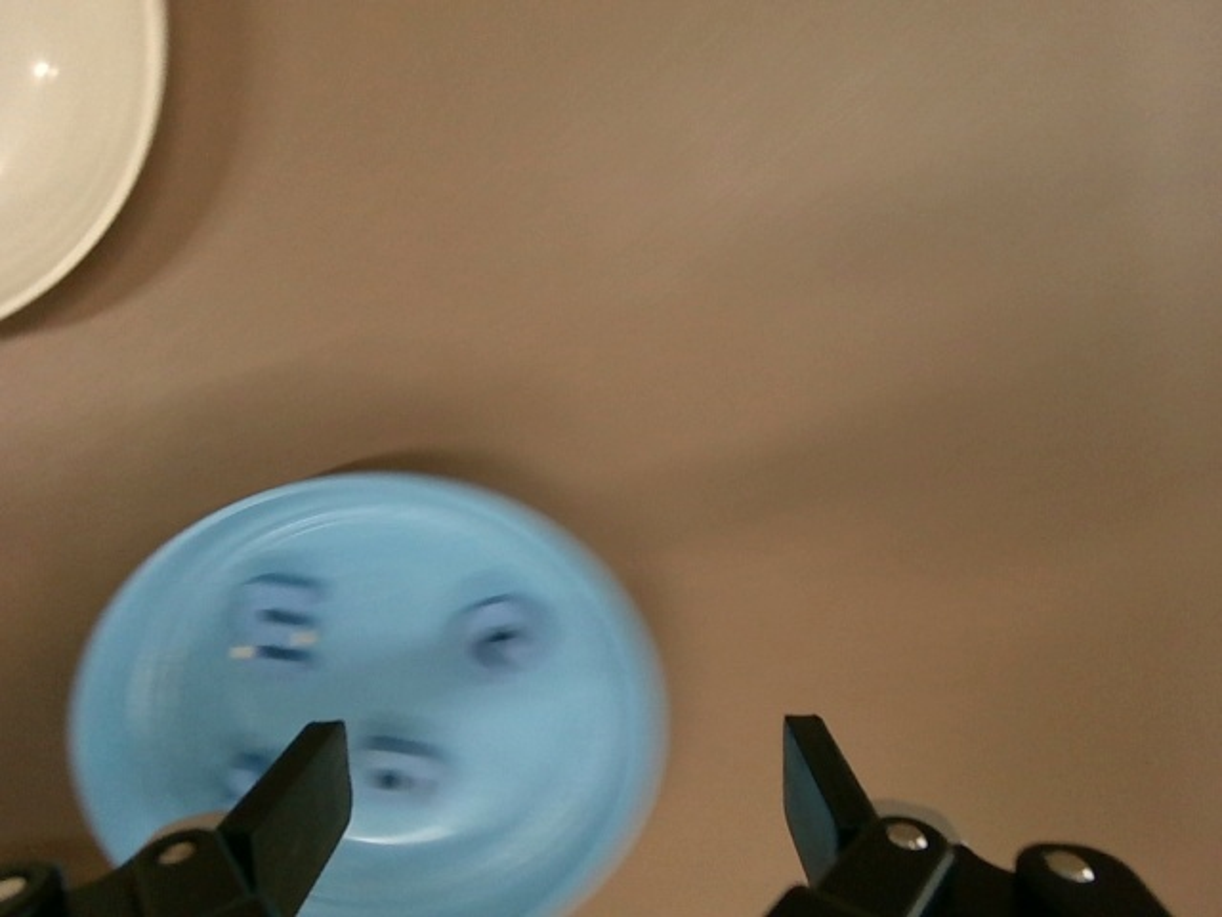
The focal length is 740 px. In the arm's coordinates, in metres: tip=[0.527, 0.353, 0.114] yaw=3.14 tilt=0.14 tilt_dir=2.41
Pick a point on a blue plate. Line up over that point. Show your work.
Blue plate: pixel (413, 610)
Where the gripper would land: (551, 566)
Gap right in the image ≈ -0.051 m
Gap up in the image ≈ -0.016 m
Image right, in the arm's axes = (cos(yaw), sin(yaw)) = (cos(3.14), sin(3.14)) = (-1.000, 0.002)
Image up, in the arm's axes = (-sin(yaw), cos(yaw)) = (-0.002, -1.000)
Move = gap right · image right + gap up · image up = -0.051 · (-1.000, 0.002) + (-0.016) · (-0.002, -1.000) = (0.051, 0.016) m
New position = tip + move = (0.527, 0.353) + (0.051, 0.016) = (0.578, 0.369) m
Length of the move = √(0.051² + 0.016²) = 0.053 m
Lined up before the move (within 0.02 m)? 0.053 ≥ 0.02, so no
